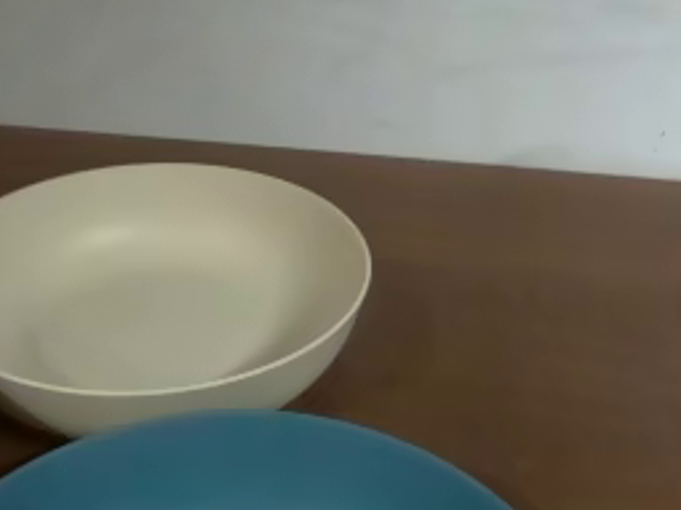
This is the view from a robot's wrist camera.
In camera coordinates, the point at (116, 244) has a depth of 47.1 cm.
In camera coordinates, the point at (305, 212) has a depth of 44.4 cm.
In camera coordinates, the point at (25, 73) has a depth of 63.4 cm.
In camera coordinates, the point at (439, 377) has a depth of 40.6 cm.
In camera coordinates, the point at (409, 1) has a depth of 57.6 cm.
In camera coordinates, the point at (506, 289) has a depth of 47.9 cm.
